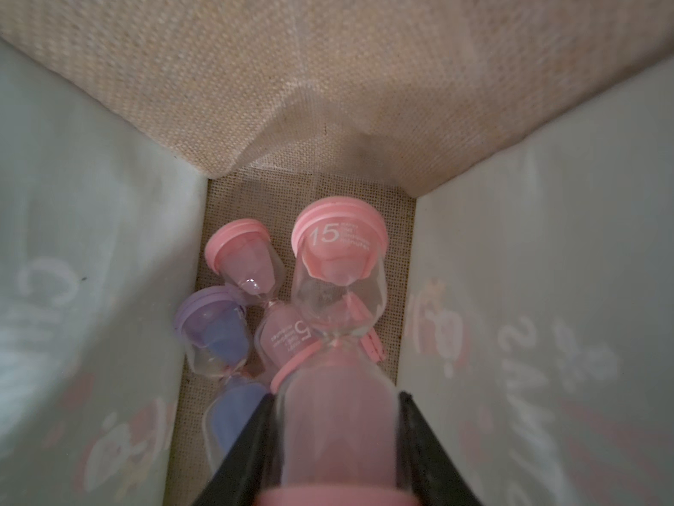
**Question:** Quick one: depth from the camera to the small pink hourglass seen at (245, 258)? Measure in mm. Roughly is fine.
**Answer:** 161 millimetres from the camera.

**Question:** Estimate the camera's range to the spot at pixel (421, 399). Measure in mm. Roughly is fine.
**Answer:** 172 millimetres from the camera.

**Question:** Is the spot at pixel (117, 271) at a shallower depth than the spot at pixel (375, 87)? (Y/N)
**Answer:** N

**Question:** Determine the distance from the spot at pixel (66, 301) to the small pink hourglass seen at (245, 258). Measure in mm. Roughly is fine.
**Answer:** roughly 78 millimetres

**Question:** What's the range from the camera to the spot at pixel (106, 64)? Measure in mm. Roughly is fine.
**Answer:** 82 millimetres.

